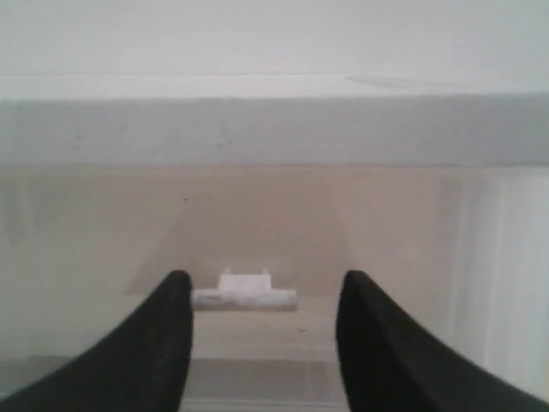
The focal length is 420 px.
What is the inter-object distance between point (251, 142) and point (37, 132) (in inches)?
2.21

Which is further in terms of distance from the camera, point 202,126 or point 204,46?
point 204,46

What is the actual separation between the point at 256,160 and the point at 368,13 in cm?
26.0

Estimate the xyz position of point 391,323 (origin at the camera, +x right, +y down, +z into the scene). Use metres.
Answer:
(0.025, 0.028, 0.089)

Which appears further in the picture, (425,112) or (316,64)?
(316,64)

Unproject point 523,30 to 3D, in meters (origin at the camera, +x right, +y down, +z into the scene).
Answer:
(0.191, -0.120, 0.326)

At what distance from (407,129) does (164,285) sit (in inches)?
2.85

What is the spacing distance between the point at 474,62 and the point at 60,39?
32.7 cm

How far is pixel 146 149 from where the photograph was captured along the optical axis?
112 millimetres

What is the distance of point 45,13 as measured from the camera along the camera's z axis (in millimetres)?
333

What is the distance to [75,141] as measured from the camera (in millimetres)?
112

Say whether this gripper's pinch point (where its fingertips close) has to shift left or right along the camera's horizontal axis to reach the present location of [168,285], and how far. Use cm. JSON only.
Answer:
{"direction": "left", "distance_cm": 2.5}

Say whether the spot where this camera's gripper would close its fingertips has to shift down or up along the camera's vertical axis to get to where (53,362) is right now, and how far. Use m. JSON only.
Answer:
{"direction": "down", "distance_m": 0.032}

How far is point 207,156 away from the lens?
0.366 feet

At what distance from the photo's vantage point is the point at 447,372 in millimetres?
71

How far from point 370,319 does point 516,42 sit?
1.053ft

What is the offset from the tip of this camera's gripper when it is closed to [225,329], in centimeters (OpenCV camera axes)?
(-1.6, 1.7, 2.6)

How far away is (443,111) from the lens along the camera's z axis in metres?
0.106

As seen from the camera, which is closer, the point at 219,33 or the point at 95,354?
the point at 95,354

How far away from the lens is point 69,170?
119 millimetres

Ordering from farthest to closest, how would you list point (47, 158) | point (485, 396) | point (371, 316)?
point (47, 158)
point (371, 316)
point (485, 396)

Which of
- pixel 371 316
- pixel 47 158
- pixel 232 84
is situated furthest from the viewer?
pixel 232 84

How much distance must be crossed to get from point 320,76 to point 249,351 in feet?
0.790

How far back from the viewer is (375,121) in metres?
0.108

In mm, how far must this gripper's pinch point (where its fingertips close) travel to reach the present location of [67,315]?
79

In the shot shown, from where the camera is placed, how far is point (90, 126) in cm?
11.1

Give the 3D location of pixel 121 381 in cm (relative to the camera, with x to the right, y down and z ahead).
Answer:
(-2.4, 3.0, 6.7)
